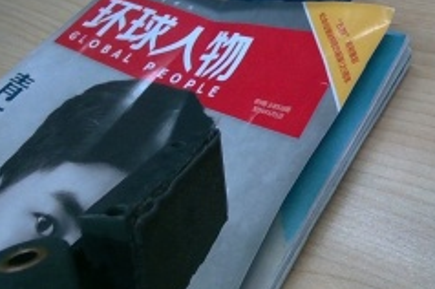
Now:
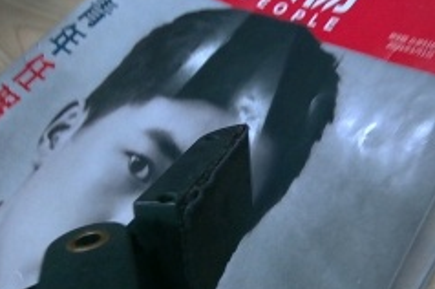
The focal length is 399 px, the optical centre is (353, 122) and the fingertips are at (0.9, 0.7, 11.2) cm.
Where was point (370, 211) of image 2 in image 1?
[225, 247]
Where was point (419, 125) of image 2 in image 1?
[266, 175]
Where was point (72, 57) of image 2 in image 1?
out of view
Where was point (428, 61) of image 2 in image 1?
[279, 122]
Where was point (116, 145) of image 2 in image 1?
[25, 208]
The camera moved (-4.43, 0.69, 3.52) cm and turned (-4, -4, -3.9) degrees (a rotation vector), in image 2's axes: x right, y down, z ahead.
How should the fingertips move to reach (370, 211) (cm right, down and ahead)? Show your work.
Same point in image 1: (225, 247)
Lens distortion: small
Corrected for the turn = (225, 247) rotated by (4, 4, 3.9) degrees = (250, 207)
Shift in x = 250 - 370 = -120 px
Pixels from centre = 250 - 353 = -103 px
Depth = (focal length * move right - pixels from centre * move ahead) / shift = (399 * (-4.43) - (-103) * 3.52) / (-120) = (-1767.57 - (-362.56)) / (-120) = -1405.01 / (-120) = 11.7 cm
Right of the camera = (x - centre x) * depth / focal length = (370 - 353) * 11.7 / 399 = 0.5 cm
Down from the camera = (y - centre y) * depth / focal length = (211 - 122) * 11.7 / 399 = 2.6 cm
Offset = (right, down, depth) - fingertips = (0.5, 2.6, 11.7) - (0.9, 0.7, 11.2) = (-0.4, 1.9, 0.5) cm
Between the fingers? no
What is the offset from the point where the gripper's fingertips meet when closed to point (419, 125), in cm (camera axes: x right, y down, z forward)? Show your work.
Same point in image 1: (266, 175)
Lens distortion: small
Corrected for the turn = (266, 175) rotated by (4, 4, 3.9) degrees = (293, 141)
Shift in x = 293 - 419 = -126 px
Pixels from centre = 293 - 353 = -60 px
Depth = (focal length * move right - pixels from centre * move ahead) / shift = (399 * (-4.43) - (-60) * 3.52) / (-126) = (-1767.57 - (-211.2)) / (-126) = -1556.37 / (-126) = 12.4 cm
Right of the camera = (x - centre x) * depth / focal length = (419 - 353) * 12.4 / 399 = 2.1 cm
Down from the camera = (y - centre y) * depth / focal length = (125 - 122) * 12.4 / 399 = 0.1 cm
Offset = (right, down, depth) - fingertips = (2.1, 0.1, 12.4) - (0.9, 0.7, 11.2) = (1.2, -0.6, 1.2) cm
Between the fingers? maybe
